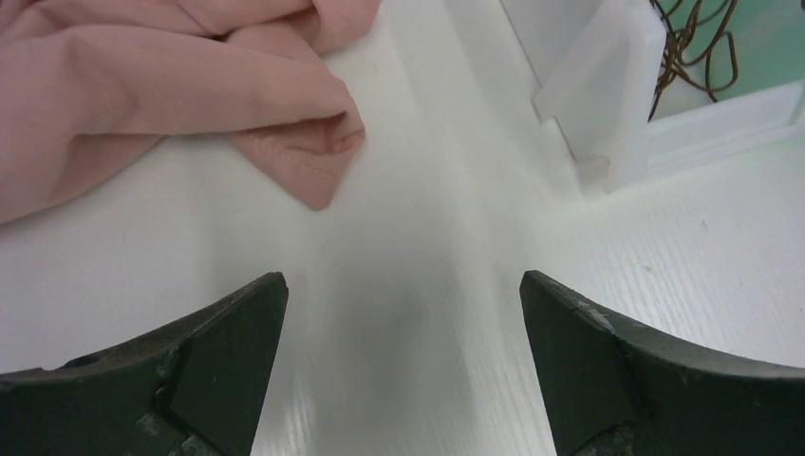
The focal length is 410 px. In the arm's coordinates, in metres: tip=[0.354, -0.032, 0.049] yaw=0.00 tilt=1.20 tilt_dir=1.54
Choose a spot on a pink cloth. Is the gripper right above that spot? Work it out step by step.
Pink cloth: at (121, 76)
Spot straight below the gripper: (398, 296)
Error right in the image ~ -0.099 m
Error up in the image ~ 0.067 m
Image right, in the arm's axes = (cos(yaw), sin(yaw)) = (cos(0.00), sin(0.00)) = (1.000, 0.000)
Image up, in the arm's axes = (-sin(yaw), cos(yaw)) = (0.000, 1.000)
Move = error right * image right + error up * image up = -0.099 * (1.000, 0.000) + 0.067 * (0.000, 1.000) = (-0.099, 0.067) m
Target = tip + move = (0.354, -0.032) + (-0.099, 0.067) = (0.255, 0.035) m
Distance to move = sqrt((-0.099)**2 + 0.067**2) = 0.120 m
Lined up (within 0.02 m)? 0.120 >= 0.02, so no
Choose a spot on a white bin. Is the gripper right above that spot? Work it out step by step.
White bin: at (590, 40)
Spot straight below the gripper: (398, 296)
Error right in the image ~ 0.075 m
Error up in the image ~ 0.095 m
Image right, in the arm's axes = (cos(yaw), sin(yaw)) = (cos(0.00), sin(0.00)) = (1.000, 0.000)
Image up, in the arm's axes = (-sin(yaw), cos(yaw)) = (0.000, 1.000)
Move = error right * image right + error up * image up = 0.075 * (1.000, 0.000) + 0.095 * (0.000, 1.000) = (0.075, 0.095) m
Target = tip + move = (0.354, -0.032) + (0.075, 0.095) = (0.429, 0.063) m
Distance to move = sqrt(0.075**2 + 0.095**2) = 0.121 m
Lined up (within 0.02 m)? 0.121 >= 0.02, so no
